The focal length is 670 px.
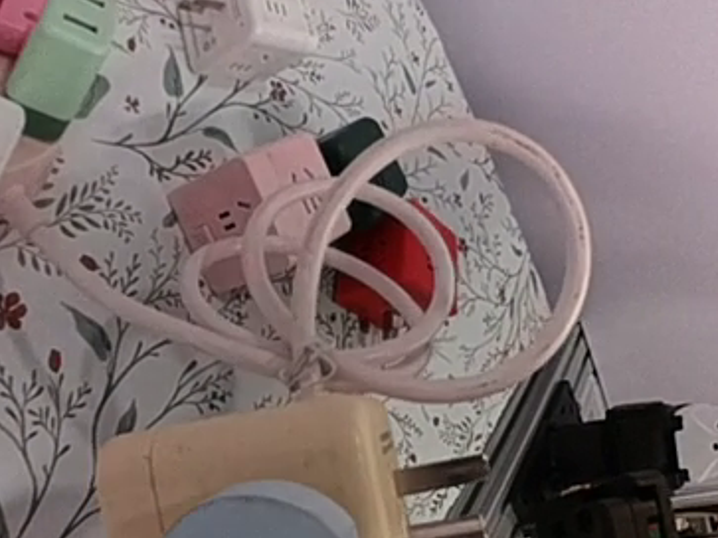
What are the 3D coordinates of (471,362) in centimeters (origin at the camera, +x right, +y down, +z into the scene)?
(9.5, 7.8, 55.7)

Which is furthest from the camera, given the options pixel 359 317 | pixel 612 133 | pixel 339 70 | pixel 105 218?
pixel 612 133

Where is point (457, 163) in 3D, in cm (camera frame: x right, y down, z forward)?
(9.3, -10.1, 63.0)

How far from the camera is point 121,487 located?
4.89 inches

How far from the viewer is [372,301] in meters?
0.425

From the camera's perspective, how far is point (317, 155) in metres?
0.346

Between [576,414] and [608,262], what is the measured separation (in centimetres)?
18.3

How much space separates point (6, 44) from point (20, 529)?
0.189 metres

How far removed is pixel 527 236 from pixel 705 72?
0.273m

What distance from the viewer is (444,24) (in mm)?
719

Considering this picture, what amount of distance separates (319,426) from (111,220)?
0.225 metres

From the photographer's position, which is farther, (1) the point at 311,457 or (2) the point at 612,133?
(2) the point at 612,133

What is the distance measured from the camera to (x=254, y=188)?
31.0cm

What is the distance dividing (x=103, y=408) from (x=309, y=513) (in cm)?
21.4

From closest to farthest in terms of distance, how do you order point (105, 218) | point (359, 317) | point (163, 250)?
point (105, 218)
point (163, 250)
point (359, 317)

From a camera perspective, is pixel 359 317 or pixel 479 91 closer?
pixel 359 317

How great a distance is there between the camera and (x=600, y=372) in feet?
2.709

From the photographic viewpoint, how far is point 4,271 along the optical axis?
256mm

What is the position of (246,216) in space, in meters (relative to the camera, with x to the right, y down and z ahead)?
(-0.053, -0.025, 0.317)

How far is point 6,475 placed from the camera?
23.3 cm

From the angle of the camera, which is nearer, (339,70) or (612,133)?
(339,70)

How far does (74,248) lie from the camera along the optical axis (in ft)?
0.940

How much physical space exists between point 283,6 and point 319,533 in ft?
1.086
